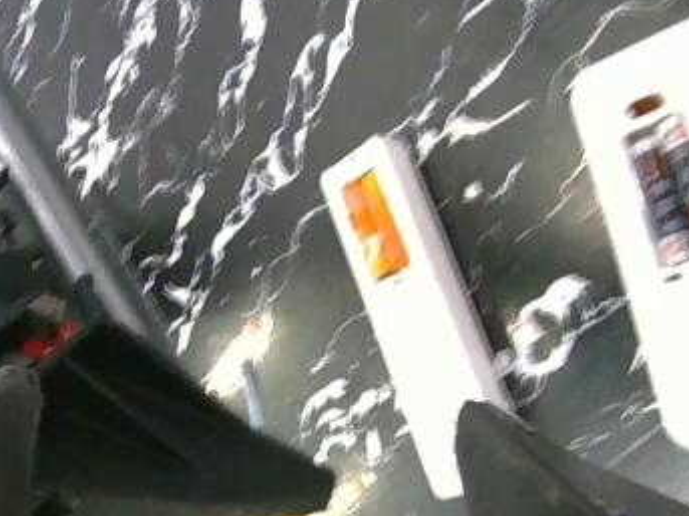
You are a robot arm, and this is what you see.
[INFO] farther from camera (the orange battery near (366, 219) vs pixel (155, 7)): pixel (155, 7)
[INFO] farther from camera (pixel (487, 358) vs pixel (328, 241)): pixel (328, 241)
[INFO] farther from camera (pixel (284, 366) vs pixel (147, 137)): pixel (147, 137)
[INFO] pixel (163, 93) z-depth: 18.0 in
[INFO] straight-line distance pixel (284, 366) to the orange battery near (366, 219): 4.1 in
[INFO] camera depth of pixel (250, 416): 16.4 in
